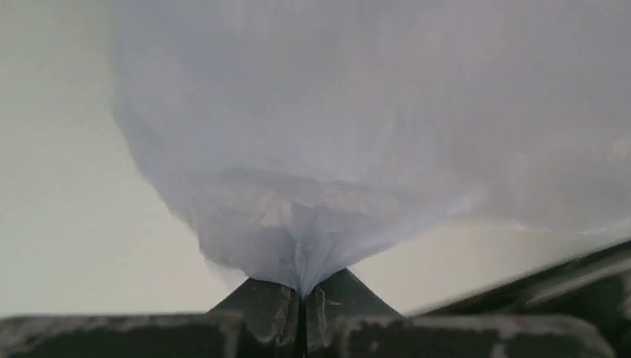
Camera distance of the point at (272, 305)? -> 8.1 centimetres from the camera.
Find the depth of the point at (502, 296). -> It's roughly 51.3 centimetres from the lens.
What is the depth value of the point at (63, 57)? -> Looks like 32.2 centimetres.
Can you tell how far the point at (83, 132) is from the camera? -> 33.2 centimetres.
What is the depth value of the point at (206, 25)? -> Roughly 36.0 centimetres from the viewpoint.
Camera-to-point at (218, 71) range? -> 36.8 centimetres from the camera.
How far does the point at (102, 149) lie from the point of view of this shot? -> Approximately 33.8 centimetres.
